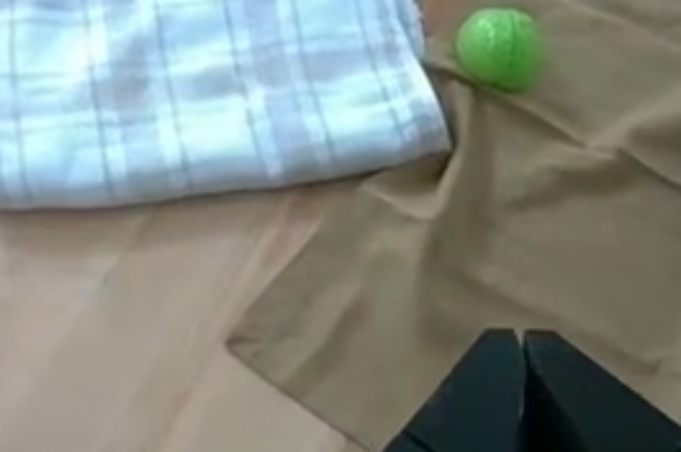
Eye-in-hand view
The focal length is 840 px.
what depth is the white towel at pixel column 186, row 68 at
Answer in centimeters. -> 46.3 cm.
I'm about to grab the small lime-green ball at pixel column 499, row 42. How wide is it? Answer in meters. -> 0.051 m.
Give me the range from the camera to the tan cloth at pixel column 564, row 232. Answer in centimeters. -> 47.9 cm.
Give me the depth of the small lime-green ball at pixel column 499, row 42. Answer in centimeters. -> 49.0 cm.
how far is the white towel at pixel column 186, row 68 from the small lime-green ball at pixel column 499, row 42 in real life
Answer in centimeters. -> 17.9 cm.
